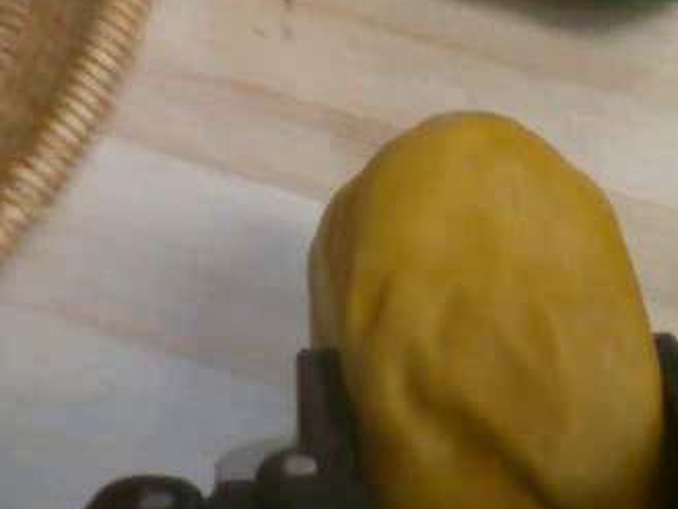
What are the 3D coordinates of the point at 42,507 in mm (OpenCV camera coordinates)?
(-73, 62, 306)

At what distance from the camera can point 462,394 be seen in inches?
6.27

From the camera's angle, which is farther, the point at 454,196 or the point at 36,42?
the point at 36,42

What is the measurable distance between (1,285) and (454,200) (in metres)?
0.171

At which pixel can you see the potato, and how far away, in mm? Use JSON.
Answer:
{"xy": [489, 338], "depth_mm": 163}

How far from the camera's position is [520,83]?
319mm

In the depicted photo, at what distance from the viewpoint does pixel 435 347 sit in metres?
0.163

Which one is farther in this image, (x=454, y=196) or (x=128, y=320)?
(x=128, y=320)

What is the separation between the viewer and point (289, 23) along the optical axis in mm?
321

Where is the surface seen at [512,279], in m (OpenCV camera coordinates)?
(0.023, 0.003, 0.168)

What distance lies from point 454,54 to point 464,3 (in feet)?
0.046

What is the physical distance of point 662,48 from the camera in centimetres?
32.0

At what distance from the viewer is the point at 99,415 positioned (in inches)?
12.15

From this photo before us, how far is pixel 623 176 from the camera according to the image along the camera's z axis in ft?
1.038

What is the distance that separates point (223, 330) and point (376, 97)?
7.1cm

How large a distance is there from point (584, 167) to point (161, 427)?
124mm

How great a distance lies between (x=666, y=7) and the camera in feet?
1.054
